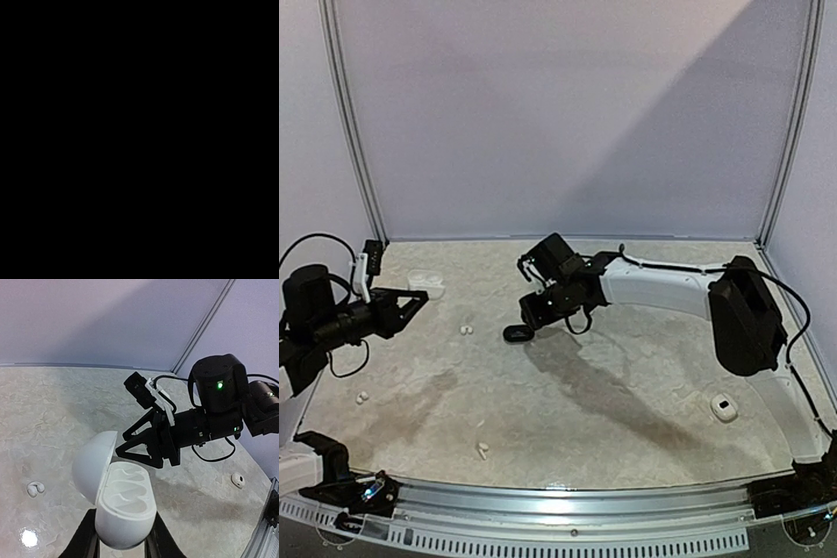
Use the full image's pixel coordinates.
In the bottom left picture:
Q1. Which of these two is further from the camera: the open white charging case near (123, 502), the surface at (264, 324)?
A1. The surface at (264, 324).

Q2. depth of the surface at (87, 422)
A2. Roughly 44.0 cm.

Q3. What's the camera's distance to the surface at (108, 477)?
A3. Roughly 8.3 cm.

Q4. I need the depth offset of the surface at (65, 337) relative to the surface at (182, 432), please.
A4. Roughly 23.1 cm.

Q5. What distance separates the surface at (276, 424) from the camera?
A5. Roughly 24.7 cm.

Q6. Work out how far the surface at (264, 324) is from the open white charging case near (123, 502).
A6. Roughly 93.9 cm.

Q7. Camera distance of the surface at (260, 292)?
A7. Roughly 66.1 cm.

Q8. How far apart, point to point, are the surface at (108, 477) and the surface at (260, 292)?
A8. Roughly 100.2 cm.

